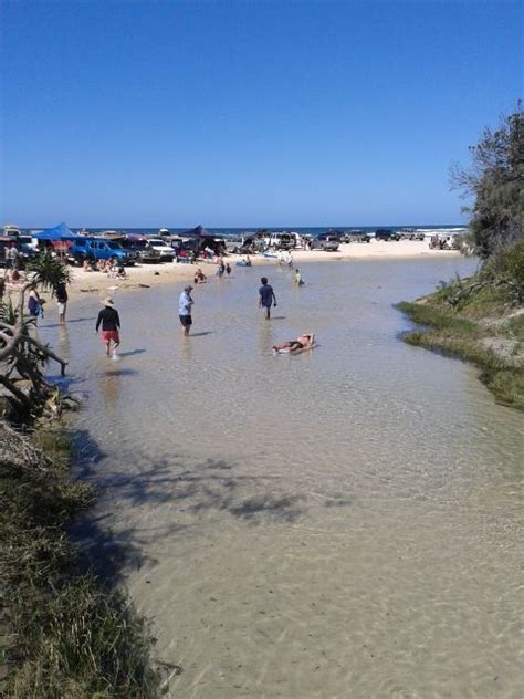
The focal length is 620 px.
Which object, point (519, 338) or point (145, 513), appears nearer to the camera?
point (145, 513)

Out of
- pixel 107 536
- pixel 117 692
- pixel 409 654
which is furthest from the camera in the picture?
pixel 107 536

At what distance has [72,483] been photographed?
7.38m

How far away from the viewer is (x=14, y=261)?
29.8 meters

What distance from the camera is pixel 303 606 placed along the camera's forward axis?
5305 mm

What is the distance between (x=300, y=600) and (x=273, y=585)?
307 mm

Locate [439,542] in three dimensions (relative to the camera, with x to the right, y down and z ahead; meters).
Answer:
(1.83, 1.98, 6.36)

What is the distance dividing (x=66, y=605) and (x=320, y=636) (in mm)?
1980

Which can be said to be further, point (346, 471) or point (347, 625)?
point (346, 471)

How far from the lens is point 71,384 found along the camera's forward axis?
13258 millimetres

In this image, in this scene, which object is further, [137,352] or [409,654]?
[137,352]

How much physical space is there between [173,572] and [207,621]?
798 millimetres

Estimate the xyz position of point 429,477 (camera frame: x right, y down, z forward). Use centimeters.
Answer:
(218, 166, 805)

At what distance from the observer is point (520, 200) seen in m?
23.5

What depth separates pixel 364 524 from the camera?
6754 millimetres

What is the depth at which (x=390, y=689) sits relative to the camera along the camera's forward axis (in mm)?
4375

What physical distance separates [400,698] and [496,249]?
2206 centimetres

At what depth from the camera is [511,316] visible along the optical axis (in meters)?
18.6

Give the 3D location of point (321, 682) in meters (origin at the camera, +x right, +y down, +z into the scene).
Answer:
(0.42, 2.39, 4.43)

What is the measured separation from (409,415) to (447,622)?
237 inches

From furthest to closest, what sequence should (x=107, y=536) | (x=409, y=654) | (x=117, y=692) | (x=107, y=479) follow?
(x=107, y=479) > (x=107, y=536) > (x=409, y=654) > (x=117, y=692)

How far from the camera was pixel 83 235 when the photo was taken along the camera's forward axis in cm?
5328

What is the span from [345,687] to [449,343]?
45.5 ft
